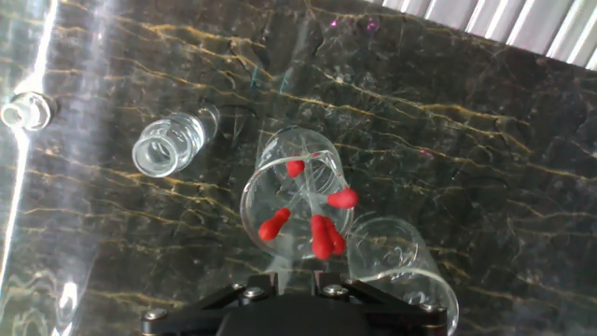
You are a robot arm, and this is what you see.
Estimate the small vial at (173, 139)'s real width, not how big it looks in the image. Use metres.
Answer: 0.043 metres.
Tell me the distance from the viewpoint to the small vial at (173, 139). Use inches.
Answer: 13.6 inches.
